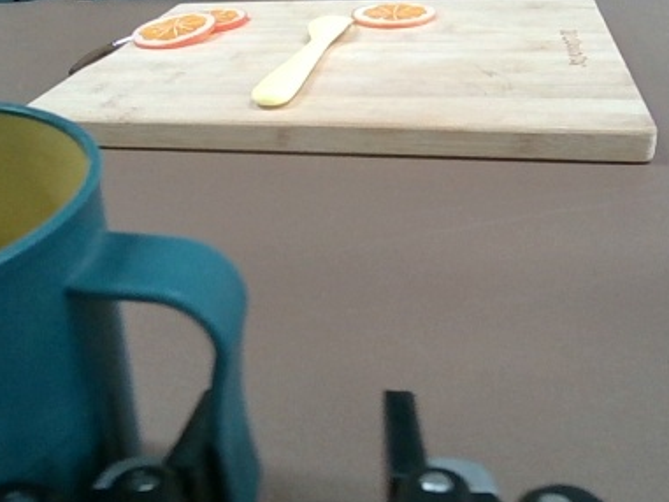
What's the depth to pixel (636, 139)? 30.0 centimeters
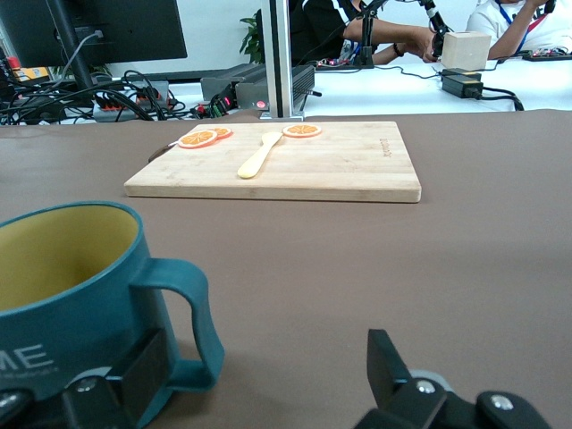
What's the depth to pixel (185, 208)? 37.2 centimeters
